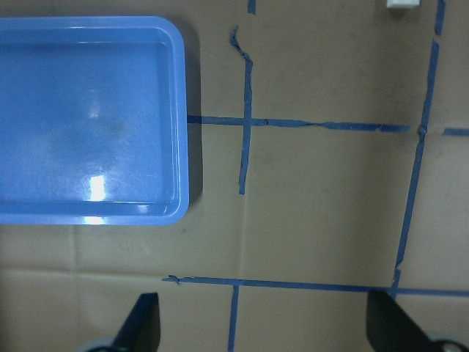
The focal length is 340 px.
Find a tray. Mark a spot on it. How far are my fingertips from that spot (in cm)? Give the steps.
Where the fingertips would meet: pixel (261, 298), depth ≈ 16.0 cm
Tray: pixel (93, 117), depth ≈ 46.4 cm
Ahead = object depth − fingertip depth = 46.4 − 16.0 = 30.4 cm
Right of the fingertips ≈ -20.6 cm
Down from the fingertips ≈ -13.7 cm
Total distance = √(ahead² + right² + down²) = √(30.4² + (-20.6)² + (-13.7)²) = 39.2 cm
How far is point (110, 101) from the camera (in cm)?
45.9
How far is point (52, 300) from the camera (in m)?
0.53
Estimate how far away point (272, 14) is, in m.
0.43
